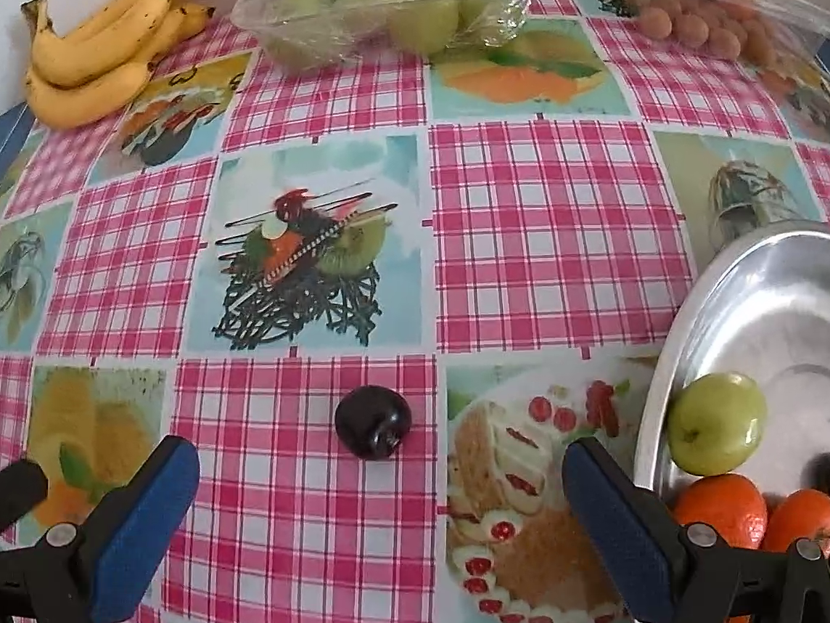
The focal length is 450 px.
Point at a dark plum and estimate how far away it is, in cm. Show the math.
Pixel: (372, 421)
Edge pixels: (350, 451), (392, 390)
Size in pixels = √((392 - 350)² + (451 - 390)²) = 74 px
True size ≈ 2.7 cm
Distance = focal length · true size / size in pixels = 450 · 2.7 / 74 = 16.4 cm
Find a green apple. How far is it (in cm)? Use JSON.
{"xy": [717, 422], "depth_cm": 11.2}
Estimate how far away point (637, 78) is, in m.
0.21
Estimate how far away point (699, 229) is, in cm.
17.1
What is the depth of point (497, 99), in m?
0.22
